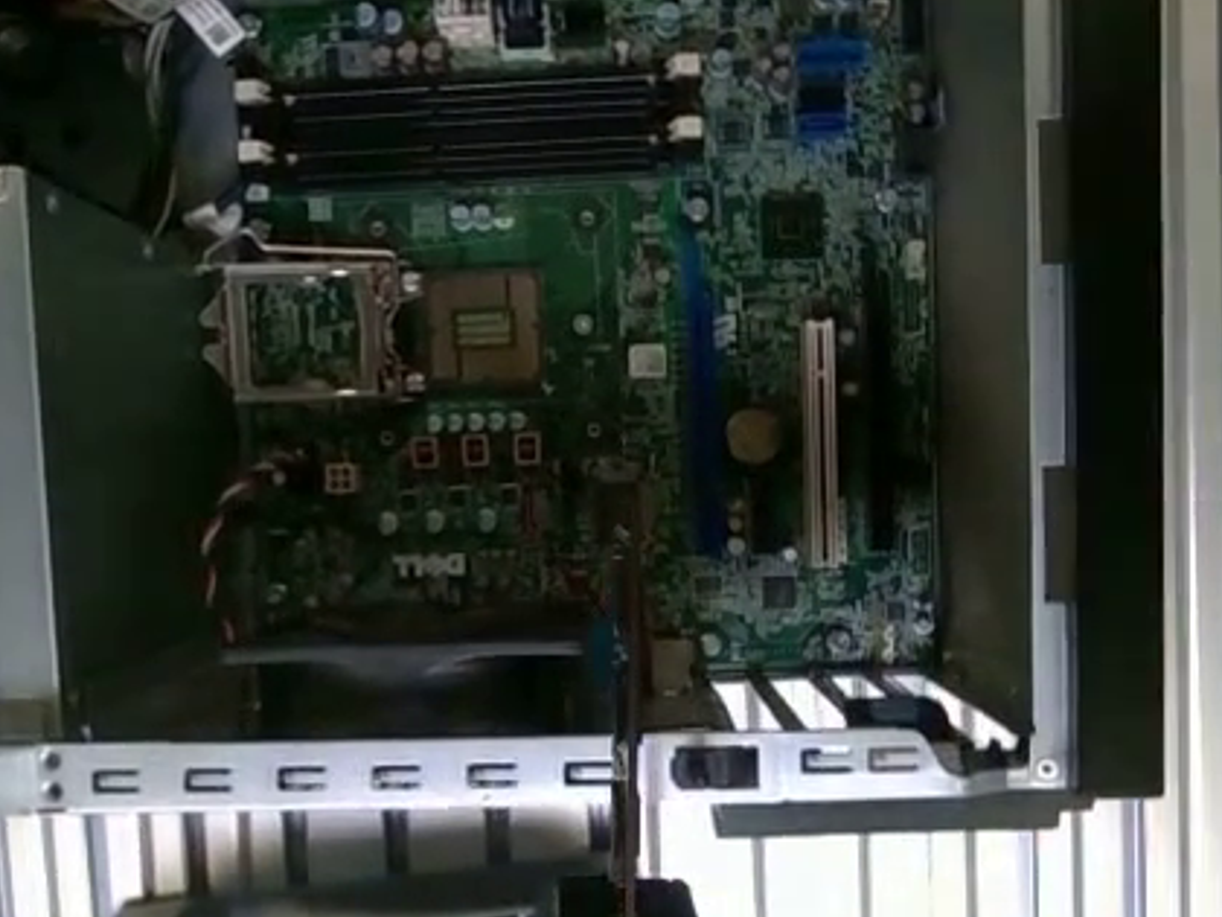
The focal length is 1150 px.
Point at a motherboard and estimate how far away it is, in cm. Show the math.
Location: (641, 225)
Edges: (241, 320), (933, 323)
Apparent size = sqrt((933 - 241)^2 + (323 - 320)^2) = 692 px
Real size: about 24.1 cm
Distance from the camera = focal length * real size / apparent size = 1150 * 24.1 / 692 = 40.1 cm
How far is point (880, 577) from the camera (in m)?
0.409
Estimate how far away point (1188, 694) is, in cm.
42.1
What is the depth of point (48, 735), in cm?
28.0
